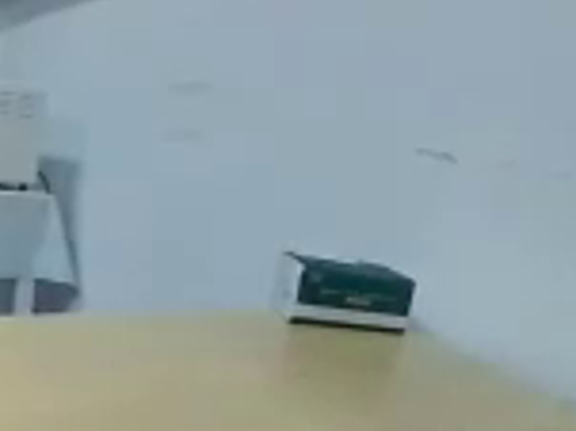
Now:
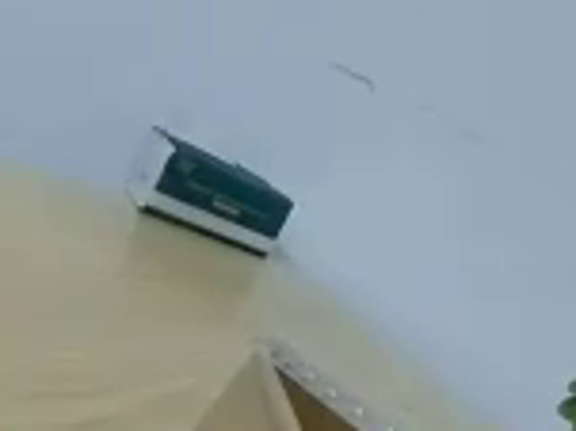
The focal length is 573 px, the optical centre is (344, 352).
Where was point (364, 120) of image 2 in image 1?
[457, 192]
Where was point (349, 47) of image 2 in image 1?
[426, 133]
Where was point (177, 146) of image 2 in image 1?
[306, 263]
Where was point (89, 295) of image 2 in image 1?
[257, 400]
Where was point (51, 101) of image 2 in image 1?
[198, 245]
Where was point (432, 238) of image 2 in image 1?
[544, 278]
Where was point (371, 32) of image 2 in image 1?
[441, 114]
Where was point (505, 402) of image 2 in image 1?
out of view
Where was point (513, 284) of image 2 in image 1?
out of view
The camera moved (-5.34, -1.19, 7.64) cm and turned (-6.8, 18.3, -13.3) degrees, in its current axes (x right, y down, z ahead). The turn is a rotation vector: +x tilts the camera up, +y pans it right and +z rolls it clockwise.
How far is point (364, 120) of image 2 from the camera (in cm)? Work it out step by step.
Same point in image 1: (457, 192)
Lens distortion: too large to triangulate
Estimated depth ≈ 66.0 cm
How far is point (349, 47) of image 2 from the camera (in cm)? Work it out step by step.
Same point in image 1: (426, 133)
Lens distortion: too large to triangulate
Estimated depth ≈ 66.1 cm
